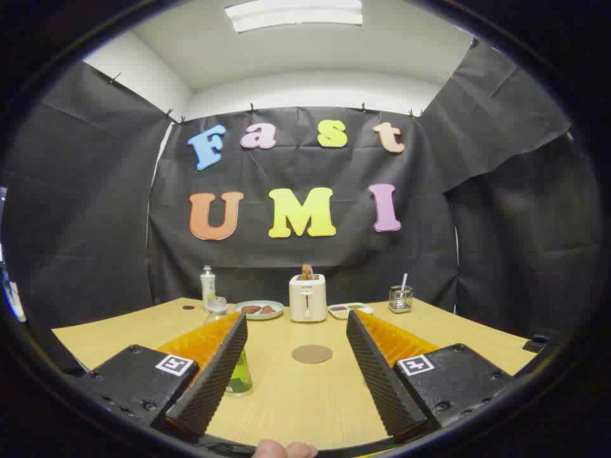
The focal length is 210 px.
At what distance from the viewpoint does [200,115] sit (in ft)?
3.884

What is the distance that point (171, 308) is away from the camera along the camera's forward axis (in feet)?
2.069

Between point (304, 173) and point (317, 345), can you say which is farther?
point (304, 173)

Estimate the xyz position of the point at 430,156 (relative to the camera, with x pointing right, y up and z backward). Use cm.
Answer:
(81.7, 54.8, -107.0)

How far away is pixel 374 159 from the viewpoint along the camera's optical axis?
1.081 meters

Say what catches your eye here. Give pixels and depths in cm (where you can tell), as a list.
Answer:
- green label (239, 376): 21.0 cm
- wooden table (294, 401)
- wire holder (400, 299)
- round brown coaster (312, 353): 38.8 cm
- small tray (346, 308)
- white bottle (207, 285): 69.6 cm

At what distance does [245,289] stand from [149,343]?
62.3cm

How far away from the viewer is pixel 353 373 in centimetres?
29.1

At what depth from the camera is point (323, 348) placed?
418 millimetres

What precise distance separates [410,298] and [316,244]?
1.754ft

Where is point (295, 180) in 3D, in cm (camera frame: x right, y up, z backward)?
(-5.2, 29.9, -107.0)

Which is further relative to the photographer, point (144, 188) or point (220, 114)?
point (220, 114)

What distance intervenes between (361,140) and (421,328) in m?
1.156

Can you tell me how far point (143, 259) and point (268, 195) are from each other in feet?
2.617

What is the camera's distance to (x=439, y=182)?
103.8cm

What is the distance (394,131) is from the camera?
1.103 metres

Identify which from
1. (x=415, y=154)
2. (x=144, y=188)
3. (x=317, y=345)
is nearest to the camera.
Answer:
(x=317, y=345)

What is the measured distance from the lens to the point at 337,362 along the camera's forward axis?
13.52 inches
